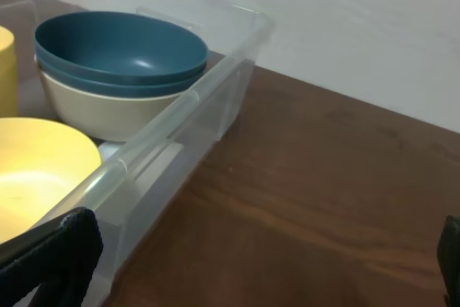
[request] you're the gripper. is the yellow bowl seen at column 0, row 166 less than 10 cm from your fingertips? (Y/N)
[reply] N
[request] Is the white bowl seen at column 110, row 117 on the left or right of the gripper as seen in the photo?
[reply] left
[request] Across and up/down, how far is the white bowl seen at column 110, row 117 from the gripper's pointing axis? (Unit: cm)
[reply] left: 14.1 cm; down: 6.7 cm
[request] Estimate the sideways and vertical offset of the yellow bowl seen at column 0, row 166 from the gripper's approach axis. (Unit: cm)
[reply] left: 19.7 cm; down: 7.4 cm
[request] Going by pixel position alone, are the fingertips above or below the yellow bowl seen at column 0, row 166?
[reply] below
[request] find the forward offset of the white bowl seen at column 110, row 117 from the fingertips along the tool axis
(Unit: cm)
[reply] 21.7 cm
